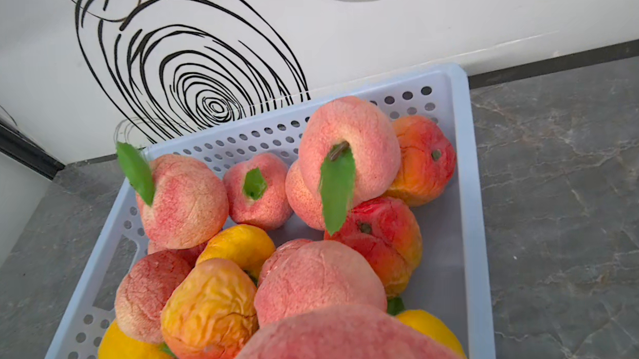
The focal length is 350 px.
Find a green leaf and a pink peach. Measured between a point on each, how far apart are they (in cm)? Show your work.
Green leaf: pixel (132, 163), depth ≈ 24.9 cm
Pink peach: pixel (184, 219), depth ≈ 26.7 cm
Offset across the image ≈ 4.7 cm
Depth offset = 26.7 - 24.9 = 1.8 cm
Distance = sqrt(offset across the image^2 + depth offset^2) = sqrt(4.7^2 + 1.8^2) = 5.0 cm
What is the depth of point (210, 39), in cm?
41.0
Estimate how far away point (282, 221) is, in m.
0.322
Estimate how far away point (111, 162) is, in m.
0.577
